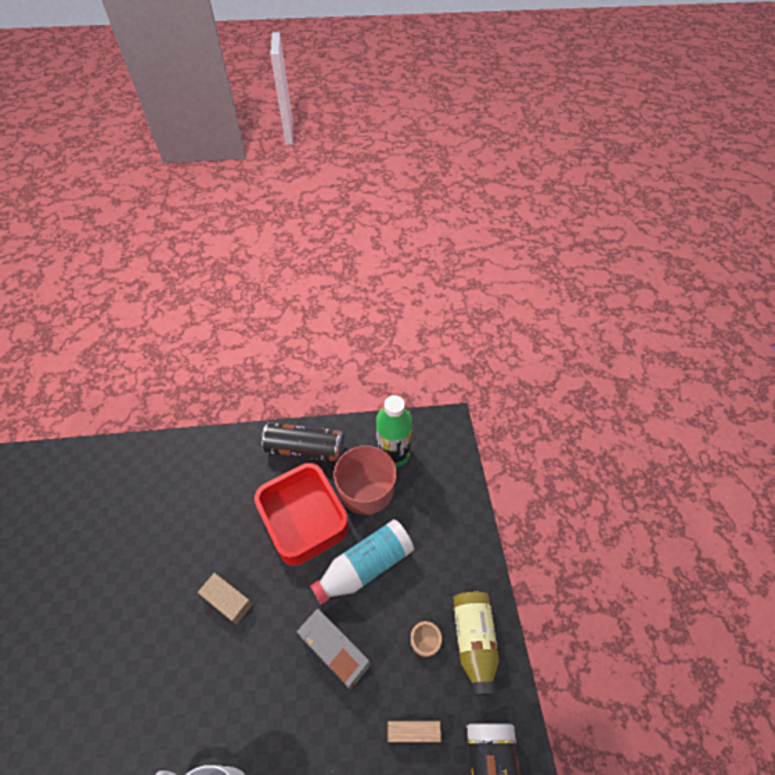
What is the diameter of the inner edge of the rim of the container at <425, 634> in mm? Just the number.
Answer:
35
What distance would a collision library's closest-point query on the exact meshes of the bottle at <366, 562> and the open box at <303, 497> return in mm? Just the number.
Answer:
29
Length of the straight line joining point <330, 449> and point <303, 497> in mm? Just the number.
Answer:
90
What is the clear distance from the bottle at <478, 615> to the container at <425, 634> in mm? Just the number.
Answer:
23
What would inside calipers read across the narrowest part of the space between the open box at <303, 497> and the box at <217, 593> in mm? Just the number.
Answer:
73
